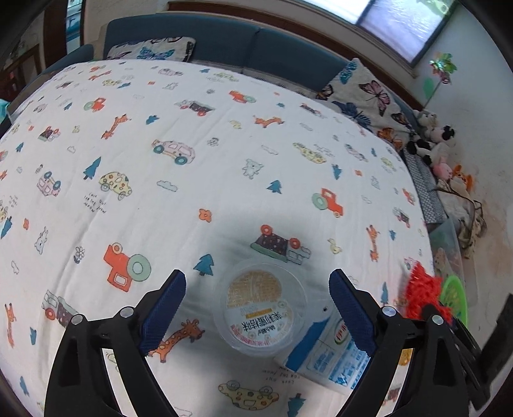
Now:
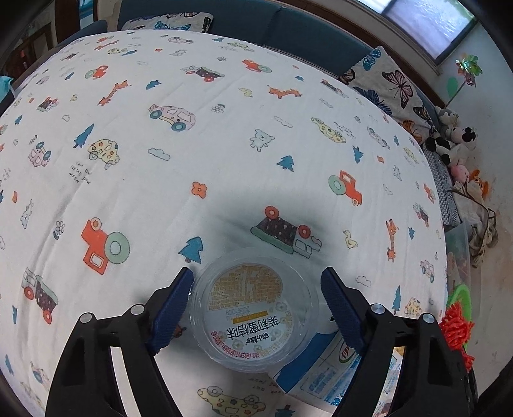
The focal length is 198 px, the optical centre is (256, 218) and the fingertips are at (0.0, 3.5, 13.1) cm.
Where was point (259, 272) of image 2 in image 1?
[262, 277]
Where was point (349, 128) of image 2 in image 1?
[328, 148]
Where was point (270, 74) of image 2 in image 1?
[254, 104]
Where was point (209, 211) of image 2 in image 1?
[215, 232]
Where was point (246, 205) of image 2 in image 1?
[244, 225]
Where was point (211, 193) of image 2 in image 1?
[215, 218]
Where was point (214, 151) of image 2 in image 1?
[213, 181]
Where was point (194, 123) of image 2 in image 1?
[194, 157]
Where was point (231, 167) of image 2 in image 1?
[229, 195]
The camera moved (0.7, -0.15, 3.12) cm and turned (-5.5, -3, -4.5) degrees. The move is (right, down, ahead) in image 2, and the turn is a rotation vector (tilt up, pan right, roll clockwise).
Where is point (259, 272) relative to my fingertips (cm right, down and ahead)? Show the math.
Same point in image 1: (262, 277)
Lens distortion: small
Without the rotation = (262, 277) rotated by (5.5, 3, 4.5) degrees = (268, 258)
Disparity in y = 258 - 272 = -14 px
Pixels from centre = 258 - 218 = 40 px
Depth = (focal length * move down - pixels from centre * move ahead) / disparity = (198 * (-0.15) - 40 * 3.12) / (-14) = (-29.7 - 124.8) / (-14) = -154.5 / (-14) = 11.0 cm
Right of the camera = (x - centre x) * depth / focal length = (259 - 256) * 11.0 / 198 = 0.2 cm
Down from the camera = (y - centre y) * depth / focal length = (272 - 218) * 11.0 / 198 = 3.0 cm
From the fingertips = (right, down, depth) - fingertips = (0.2, 3.0, 11.0) - (0.0, 3.5, 13.1) = (0.2, -0.5, -2.1) cm
Between the fingers? yes
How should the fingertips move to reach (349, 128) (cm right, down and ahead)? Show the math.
Same point in image 1: (328, 148)
Lens distortion: too large to triangulate
Estimated depth ~ 23.1 cm
Right of the camera ~ 13.0 cm
Down from the camera ~ -12.4 cm
From the fingertips = (right, down, depth) - fingertips = (13.0, -12.4, 23.1) - (0.0, 3.5, 13.1) = (13.0, -15.9, 10.0) cm
Between the fingers? no
